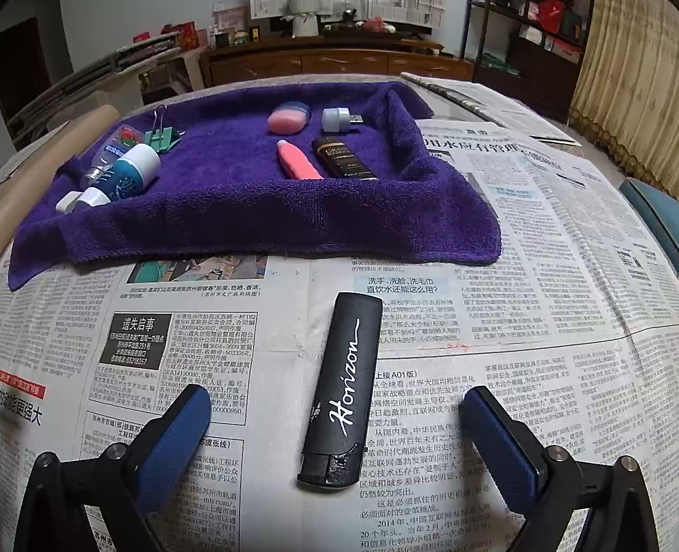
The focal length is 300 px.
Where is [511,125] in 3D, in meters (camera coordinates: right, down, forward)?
(0.222, -0.201, 0.309)

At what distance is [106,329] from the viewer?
126 millimetres

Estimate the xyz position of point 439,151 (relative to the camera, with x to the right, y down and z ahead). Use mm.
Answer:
(89, -113, 243)

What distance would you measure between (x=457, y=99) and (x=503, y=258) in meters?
0.322

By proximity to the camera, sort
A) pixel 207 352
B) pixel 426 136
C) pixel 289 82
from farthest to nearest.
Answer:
pixel 289 82
pixel 426 136
pixel 207 352

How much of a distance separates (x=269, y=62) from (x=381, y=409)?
2.120 meters

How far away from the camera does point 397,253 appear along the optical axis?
0.151 meters

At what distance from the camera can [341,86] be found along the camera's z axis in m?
0.266

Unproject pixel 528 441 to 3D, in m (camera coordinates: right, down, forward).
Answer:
(0.055, 0.046, 0.064)

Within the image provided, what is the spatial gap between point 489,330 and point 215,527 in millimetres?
146

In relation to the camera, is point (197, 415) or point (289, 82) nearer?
point (197, 415)

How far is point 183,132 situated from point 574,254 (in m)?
0.387

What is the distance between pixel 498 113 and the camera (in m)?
0.342

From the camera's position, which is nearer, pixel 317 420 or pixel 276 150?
pixel 317 420

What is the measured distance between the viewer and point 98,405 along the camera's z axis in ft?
0.324

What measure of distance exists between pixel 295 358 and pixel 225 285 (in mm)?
54

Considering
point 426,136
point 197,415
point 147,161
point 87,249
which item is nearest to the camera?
point 197,415

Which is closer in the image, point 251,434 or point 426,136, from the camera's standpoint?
point 251,434

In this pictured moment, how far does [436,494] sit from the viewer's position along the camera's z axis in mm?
84

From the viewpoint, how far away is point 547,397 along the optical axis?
106mm

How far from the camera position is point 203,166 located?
0.216m

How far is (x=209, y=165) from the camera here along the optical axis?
21.7 cm

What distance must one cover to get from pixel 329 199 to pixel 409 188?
0.037m
